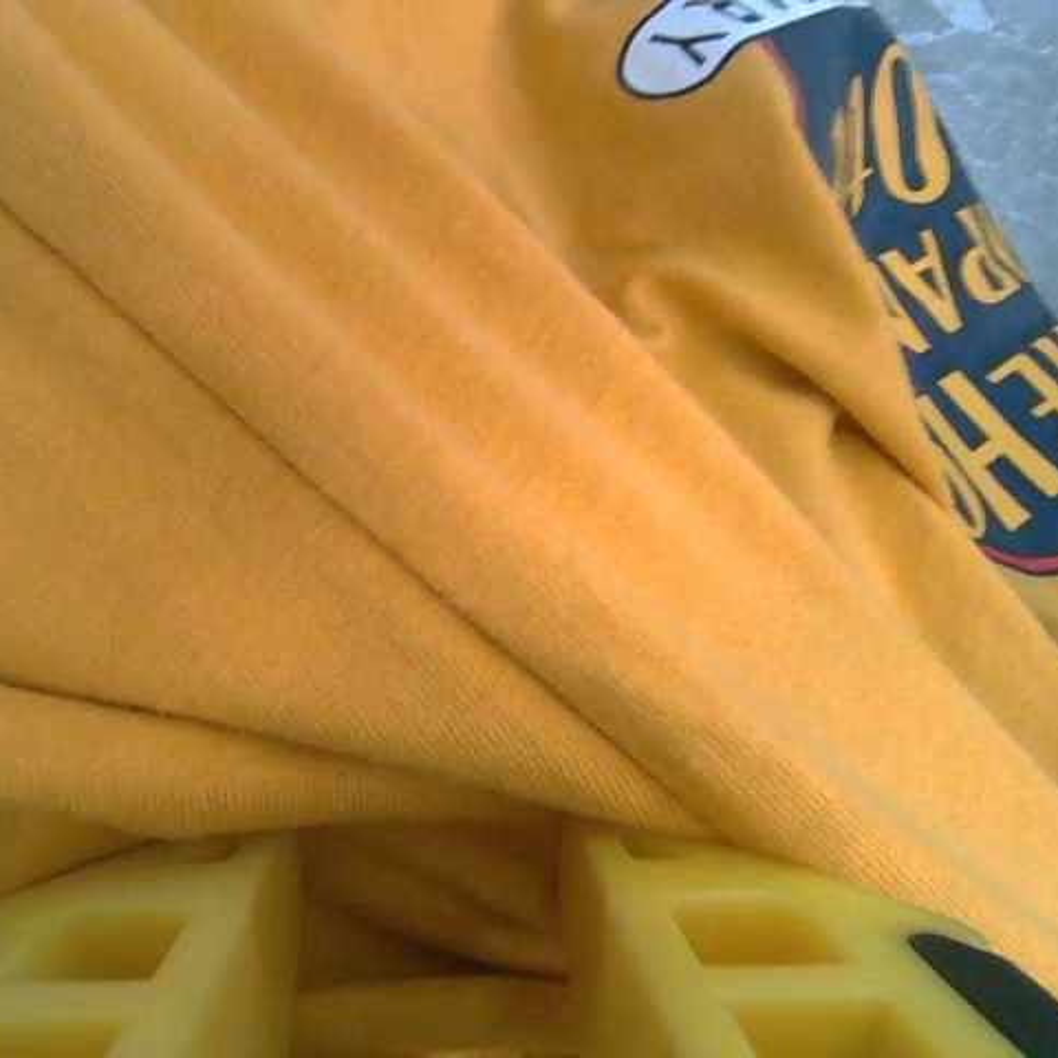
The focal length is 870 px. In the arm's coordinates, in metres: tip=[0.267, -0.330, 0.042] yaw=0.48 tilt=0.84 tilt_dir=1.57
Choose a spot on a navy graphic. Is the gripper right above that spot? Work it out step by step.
Navy graphic: pixel (1008, 408)
Spot straight below the gripper: (426, 855)
Error right in the picture ≈ 0.137 m
Error up in the picture ≈ 0.082 m
Picture right, in the arm's axes = (cos(yaw), sin(yaw)) = (cos(0.48), sin(0.48)) = (0.887, 0.462)
Picture up, in the arm's axes = (-sin(yaw), cos(yaw)) = (-0.462, 0.887)
Move = error right · picture right + error up · picture up = 0.137 · (0.887, 0.462) + 0.082 · (-0.462, 0.887) = (0.084, 0.136) m
New position = tip + move = (0.267, -0.330) + (0.084, 0.136) = (0.351, -0.194) m
Distance to move = √(0.084² + 0.136²) = 0.160 m
Lined up (within 0.02 m)? 0.160 ≥ 0.02, so no
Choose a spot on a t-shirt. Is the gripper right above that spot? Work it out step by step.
T-shirt: pixel (362, 424)
Spot straight below the gripper: (426, 855)
Error right in the picture ≈ -0.020 m
Error up in the picture ≈ 0.036 m
Picture right, in the arm's axes = (cos(yaw), sin(yaw)) = (cos(0.48), sin(0.48)) = (0.887, 0.462)
Picture up, in the arm's axes = (-sin(yaw), cos(yaw)) = (-0.462, 0.887)
Move = error right · picture right + error up · picture up = -0.020 · (0.887, 0.462) + 0.036 · (-0.462, 0.887) = (-0.034, 0.023) m
New position = tip + move = (0.267, -0.330) + (-0.034, 0.023) = (0.233, -0.307) m
Distance to move = √((-0.034)² + 0.023²) = 0.041 m
Lined up (within 0.02 m)? 0.041 ≥ 0.02, so no
